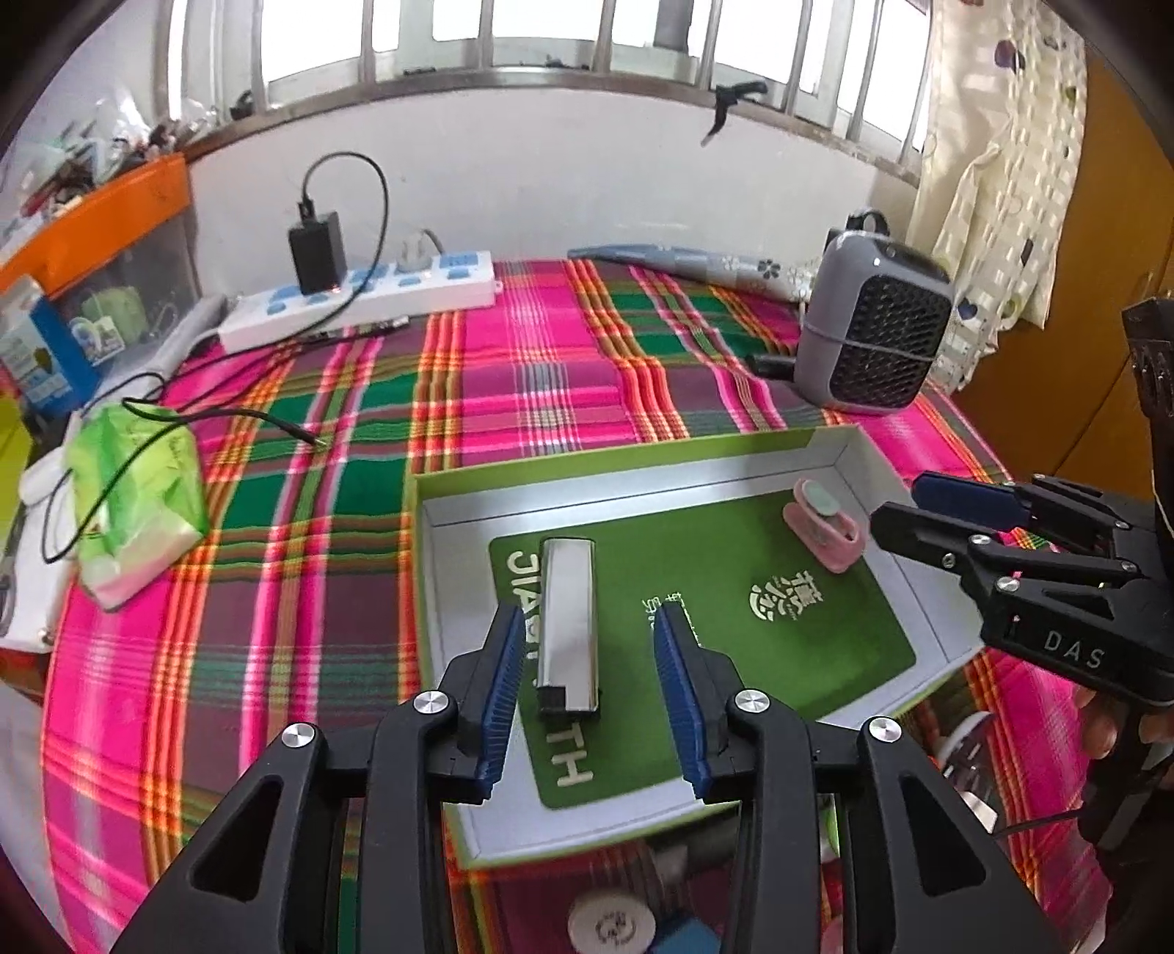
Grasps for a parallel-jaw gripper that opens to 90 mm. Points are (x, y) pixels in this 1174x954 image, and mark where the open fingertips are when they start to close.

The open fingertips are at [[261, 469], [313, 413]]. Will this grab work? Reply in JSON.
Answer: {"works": true}

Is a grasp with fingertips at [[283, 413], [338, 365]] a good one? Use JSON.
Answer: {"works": false, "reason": "misses"}

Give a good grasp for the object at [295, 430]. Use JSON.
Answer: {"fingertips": [[250, 440], [279, 412]]}

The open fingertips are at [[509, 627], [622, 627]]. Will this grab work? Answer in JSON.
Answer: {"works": true}

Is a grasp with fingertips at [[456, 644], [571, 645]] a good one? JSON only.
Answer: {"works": false, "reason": "finger_hits_object"}

